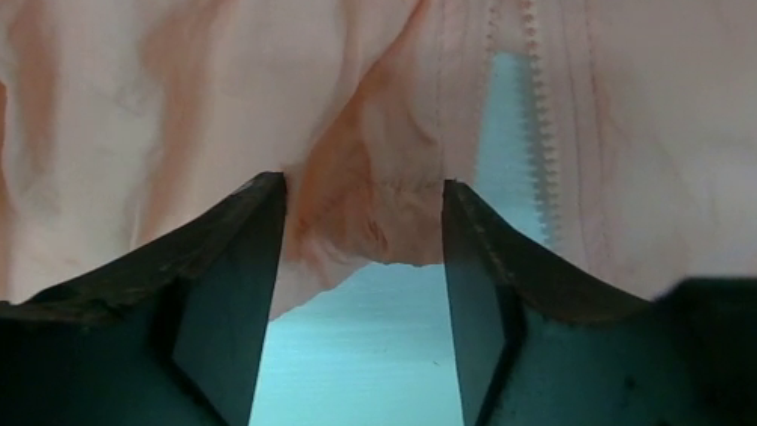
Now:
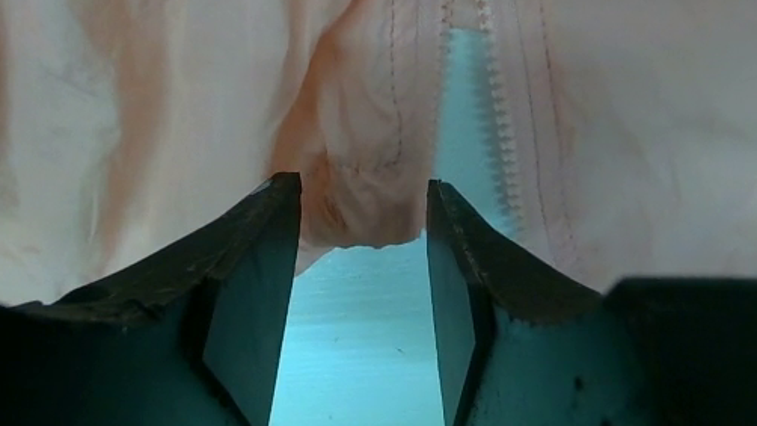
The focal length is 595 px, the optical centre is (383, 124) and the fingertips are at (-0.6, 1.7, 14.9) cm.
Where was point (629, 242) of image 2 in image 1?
[665, 263]
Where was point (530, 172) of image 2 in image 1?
[572, 193]
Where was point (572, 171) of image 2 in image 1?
[613, 192]
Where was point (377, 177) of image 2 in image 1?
[418, 196]
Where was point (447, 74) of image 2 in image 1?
[495, 98]
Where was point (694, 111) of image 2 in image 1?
[731, 134]
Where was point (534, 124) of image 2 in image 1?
[578, 148]
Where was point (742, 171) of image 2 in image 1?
out of view
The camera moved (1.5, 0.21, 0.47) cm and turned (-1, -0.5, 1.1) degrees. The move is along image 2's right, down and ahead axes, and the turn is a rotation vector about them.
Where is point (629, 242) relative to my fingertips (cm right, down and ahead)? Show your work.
Same point in image 1: (665, 263)
Lens distortion: small
Corrected for the turn = (665, 263) rotated by (1, 0.5, -1.1) degrees = (673, 247)
Disparity in x = 673 - 629 = 44 px
Pixels from centre = 673 - 383 = 290 px
Depth = (focal length * move right - pixels from centre * move ahead) / disparity = (595 * 1.5 - 290 * 0.47) / 44 = (892.5 - 136.3) / 44 = 756.2 / 44 = 17.2 cm
Right of the camera = (x - centre x) * depth / focal length = (629 - 383) * 17.2 / 595 = 7.1 cm
Down from the camera = (y - centre y) * depth / focal length = (242 - 124) * 17.2 / 595 = 3.4 cm
Offset = (right, down, depth) - fingertips = (7.1, 3.4, 17.2) - (-0.6, 1.7, 14.9) = (7.7, 1.7, 2.3) cm
Between the fingers? no
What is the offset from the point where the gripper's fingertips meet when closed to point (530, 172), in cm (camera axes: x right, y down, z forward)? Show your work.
Same point in image 1: (572, 193)
Lens distortion: small
Corrected for the turn = (572, 193) rotated by (1, 0.5, -1.1) degrees = (579, 179)
Disparity in x = 579 - 530 = 49 px
Pixels from centre = 579 - 383 = 196 px
Depth = (focal length * move right - pixels from centre * move ahead) / disparity = (595 * 1.5 - 196 * 0.47) / 49 = (892.5 - 92.12) / 49 = 800.38 / 49 = 16.3 cm
Right of the camera = (x - centre x) * depth / focal length = (530 - 383) * 16.3 / 595 = 4.0 cm
Down from the camera = (y - centre y) * depth / focal length = (172 - 124) * 16.3 / 595 = 1.3 cm
Offset = (right, down, depth) - fingertips = (4.0, 1.3, 16.3) - (-0.6, 1.7, 14.9) = (4.6, -0.4, 1.4) cm
Between the fingers? maybe
